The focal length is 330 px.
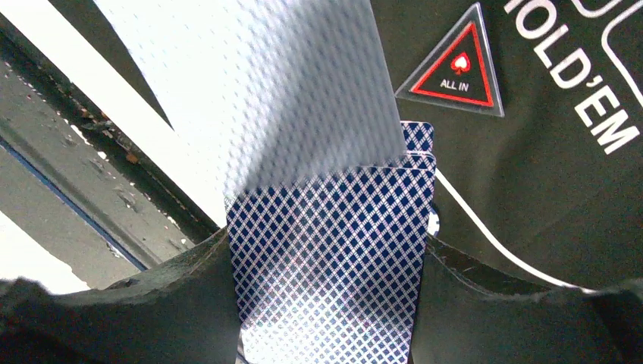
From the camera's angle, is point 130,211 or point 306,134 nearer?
point 306,134

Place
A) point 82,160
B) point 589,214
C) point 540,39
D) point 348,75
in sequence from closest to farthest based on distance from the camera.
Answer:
point 348,75 < point 540,39 < point 589,214 < point 82,160

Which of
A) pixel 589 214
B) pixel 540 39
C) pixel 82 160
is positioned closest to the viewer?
pixel 540 39

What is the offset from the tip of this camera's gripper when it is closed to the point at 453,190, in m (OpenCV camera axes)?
(0.096, -0.012, 0.092)

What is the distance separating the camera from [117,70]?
0.244 metres

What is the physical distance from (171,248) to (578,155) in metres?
0.326

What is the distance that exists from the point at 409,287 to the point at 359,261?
19 mm

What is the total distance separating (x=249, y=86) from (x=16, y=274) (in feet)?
1.226

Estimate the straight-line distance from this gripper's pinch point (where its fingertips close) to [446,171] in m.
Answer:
0.128

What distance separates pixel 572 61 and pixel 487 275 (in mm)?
199

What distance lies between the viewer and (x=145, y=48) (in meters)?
0.085

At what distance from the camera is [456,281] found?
75mm

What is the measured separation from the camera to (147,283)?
7.5cm

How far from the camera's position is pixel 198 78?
0.292ft

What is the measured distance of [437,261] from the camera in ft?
0.296

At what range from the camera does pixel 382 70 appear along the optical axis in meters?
0.088

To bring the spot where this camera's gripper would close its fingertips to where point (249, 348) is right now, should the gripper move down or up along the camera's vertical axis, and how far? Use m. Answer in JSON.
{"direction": "down", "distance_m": 0.045}

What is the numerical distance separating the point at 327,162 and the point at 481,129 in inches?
6.79

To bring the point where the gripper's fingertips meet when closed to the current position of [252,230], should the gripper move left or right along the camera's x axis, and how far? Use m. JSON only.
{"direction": "left", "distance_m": 0.022}

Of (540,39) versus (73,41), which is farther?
(73,41)

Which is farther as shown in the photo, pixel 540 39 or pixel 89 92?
pixel 89 92

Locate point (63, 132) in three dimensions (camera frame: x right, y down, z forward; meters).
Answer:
(-0.213, -0.041, 0.263)

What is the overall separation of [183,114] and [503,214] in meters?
0.234

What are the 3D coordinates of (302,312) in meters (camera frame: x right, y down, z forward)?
(-0.008, 0.045, 0.113)

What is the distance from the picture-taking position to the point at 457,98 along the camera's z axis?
212mm

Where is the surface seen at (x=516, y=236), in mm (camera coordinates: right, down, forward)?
(146, 42, 247)

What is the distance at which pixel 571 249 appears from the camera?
24.4cm
